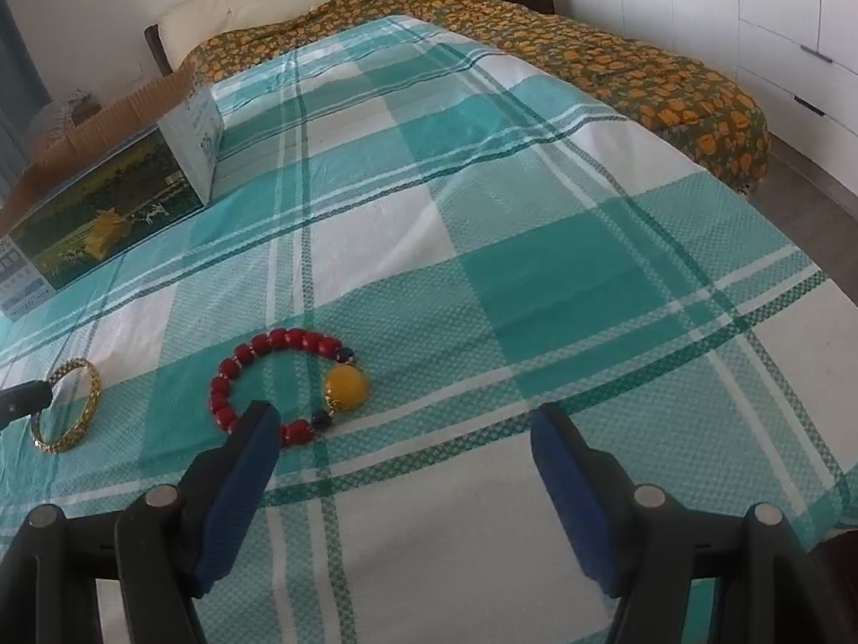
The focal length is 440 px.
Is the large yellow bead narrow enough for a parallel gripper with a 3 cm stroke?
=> Yes
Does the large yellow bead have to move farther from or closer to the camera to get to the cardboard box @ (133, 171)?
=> Farther
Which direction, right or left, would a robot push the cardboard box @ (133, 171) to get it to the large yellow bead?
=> Right
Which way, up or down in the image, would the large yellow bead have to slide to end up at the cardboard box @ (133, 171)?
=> Up
